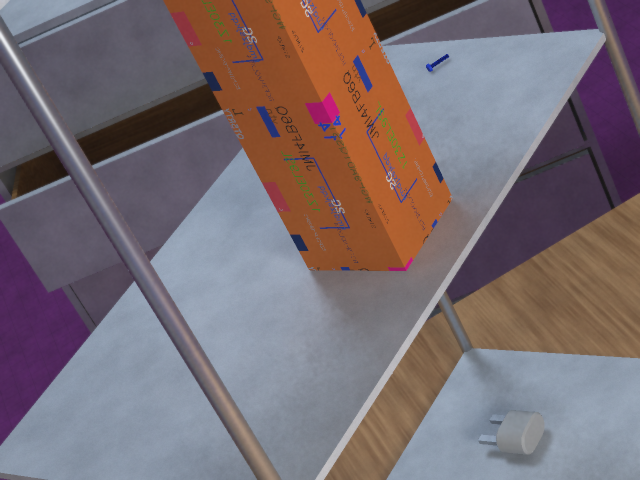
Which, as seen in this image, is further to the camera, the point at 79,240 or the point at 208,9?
the point at 79,240

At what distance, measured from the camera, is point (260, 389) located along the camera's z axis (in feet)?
3.04

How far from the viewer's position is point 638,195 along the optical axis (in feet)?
4.83

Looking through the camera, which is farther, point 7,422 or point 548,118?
point 7,422

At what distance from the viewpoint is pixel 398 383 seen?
1.40 meters

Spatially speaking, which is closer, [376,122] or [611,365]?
[376,122]

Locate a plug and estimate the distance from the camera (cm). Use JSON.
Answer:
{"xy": [516, 432], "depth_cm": 125.1}

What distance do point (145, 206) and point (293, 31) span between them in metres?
1.38

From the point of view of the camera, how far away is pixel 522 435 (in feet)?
4.09

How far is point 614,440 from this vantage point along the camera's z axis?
1.23m

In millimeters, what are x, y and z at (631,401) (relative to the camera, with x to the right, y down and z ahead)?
(240, 124, 1259)

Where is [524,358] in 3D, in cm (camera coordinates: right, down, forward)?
(16.9, 9.8, 135.2)

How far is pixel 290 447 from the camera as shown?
34.46 inches

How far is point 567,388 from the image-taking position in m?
1.30

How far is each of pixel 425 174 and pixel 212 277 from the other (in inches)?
6.36

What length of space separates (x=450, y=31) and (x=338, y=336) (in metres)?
1.25

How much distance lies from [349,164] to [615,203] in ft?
5.09

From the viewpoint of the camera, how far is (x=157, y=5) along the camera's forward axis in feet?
7.14
